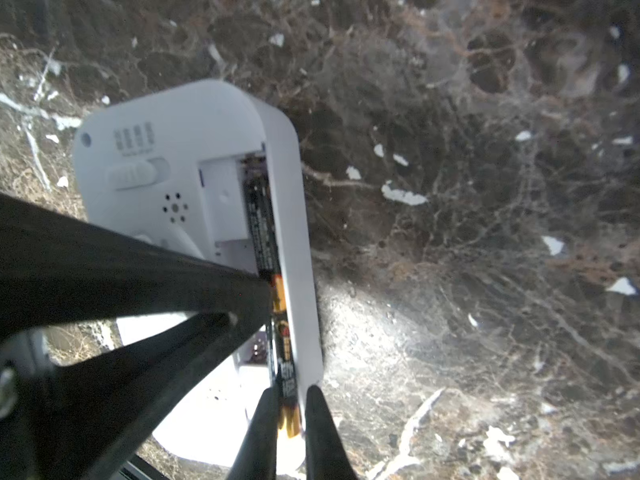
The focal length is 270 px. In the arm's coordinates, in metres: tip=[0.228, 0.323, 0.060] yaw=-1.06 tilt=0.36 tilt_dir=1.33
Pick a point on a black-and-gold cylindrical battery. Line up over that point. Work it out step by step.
Black-and-gold cylindrical battery: pixel (287, 373)
Spot straight below the gripper: (294, 389)
Gap right in the image ~ -0.002 m
Gap up in the image ~ 0.006 m
Image right, in the arm's axes = (cos(yaw), sin(yaw)) = (cos(-1.06), sin(-1.06)) = (0.489, -0.872)
Image up, in the arm's axes = (-sin(yaw), cos(yaw)) = (0.872, 0.489)
Move = gap right * image right + gap up * image up = -0.002 * (0.489, -0.872) + 0.006 * (0.872, 0.489) = (0.004, 0.005) m
Goal = tip + move = (0.228, 0.323) + (0.004, 0.005) = (0.232, 0.328) m
Length of the move = sqrt(0.004**2 + 0.005**2) = 0.006 m
Lined up before the move (within 0.02 m)? 0.006 < 0.02, so yes
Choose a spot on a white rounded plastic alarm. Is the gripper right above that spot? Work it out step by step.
White rounded plastic alarm: pixel (178, 137)
Spot straight below the gripper: (294, 389)
Gap right in the image ~ -0.034 m
Gap up in the image ~ 0.082 m
Image right, in the arm's axes = (cos(yaw), sin(yaw)) = (cos(-1.06), sin(-1.06)) = (0.489, -0.872)
Image up, in the arm's axes = (-sin(yaw), cos(yaw)) = (0.872, 0.489)
Move = gap right * image right + gap up * image up = -0.034 * (0.489, -0.872) + 0.082 * (0.872, 0.489) = (0.055, 0.070) m
Goal = tip + move = (0.228, 0.323) + (0.055, 0.070) = (0.283, 0.393) m
Length of the move = sqrt(0.055**2 + 0.070**2) = 0.089 m
Lined up (within 0.02 m)? 0.089 >= 0.02, so no
